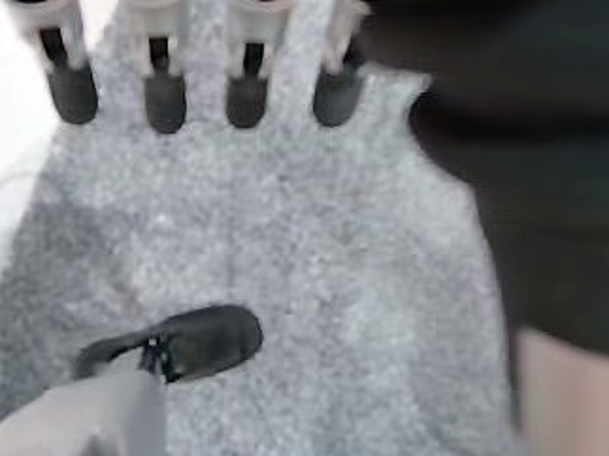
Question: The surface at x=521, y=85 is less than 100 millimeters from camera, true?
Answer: Yes.

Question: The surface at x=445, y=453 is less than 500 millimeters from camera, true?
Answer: No.

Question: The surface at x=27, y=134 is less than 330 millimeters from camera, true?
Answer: No.

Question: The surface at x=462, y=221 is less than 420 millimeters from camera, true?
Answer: No.

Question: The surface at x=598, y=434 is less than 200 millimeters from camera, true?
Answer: Yes.

